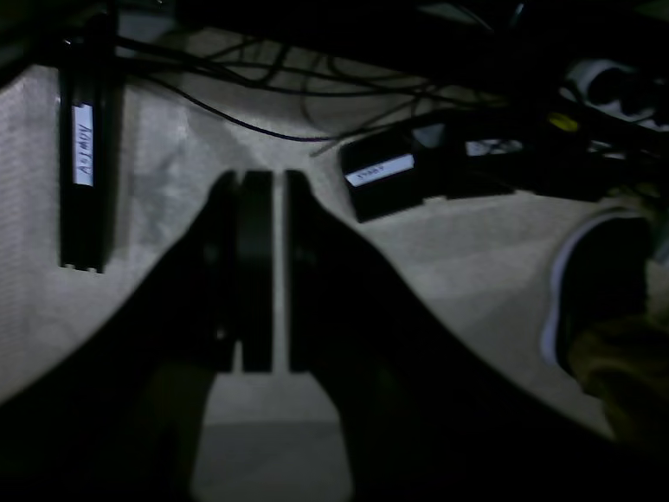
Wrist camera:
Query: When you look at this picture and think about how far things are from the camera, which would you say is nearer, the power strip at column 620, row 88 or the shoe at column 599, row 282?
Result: the power strip
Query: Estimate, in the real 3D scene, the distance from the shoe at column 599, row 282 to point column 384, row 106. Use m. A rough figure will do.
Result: roughly 0.37m
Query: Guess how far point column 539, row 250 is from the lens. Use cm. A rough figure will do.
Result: roughly 67cm
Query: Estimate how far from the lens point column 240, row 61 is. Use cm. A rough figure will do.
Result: roughly 51cm
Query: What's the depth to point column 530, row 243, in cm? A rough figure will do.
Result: roughly 67cm
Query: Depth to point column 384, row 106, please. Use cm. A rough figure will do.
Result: roughly 58cm
